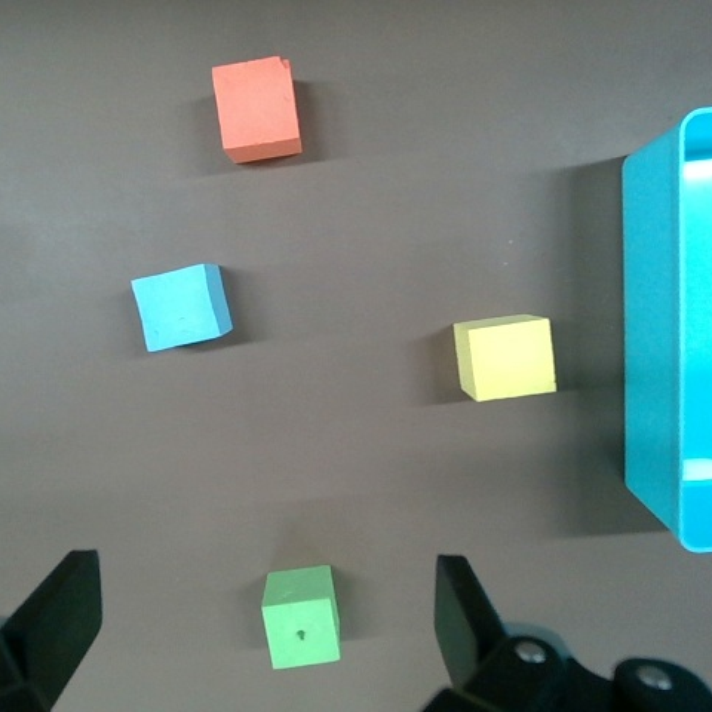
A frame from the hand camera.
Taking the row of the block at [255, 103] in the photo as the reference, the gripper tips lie below it.
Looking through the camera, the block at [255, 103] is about 44 cm away.
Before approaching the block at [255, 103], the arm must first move 3 cm to the left and 22 cm up.
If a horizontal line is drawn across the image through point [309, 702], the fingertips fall above it.
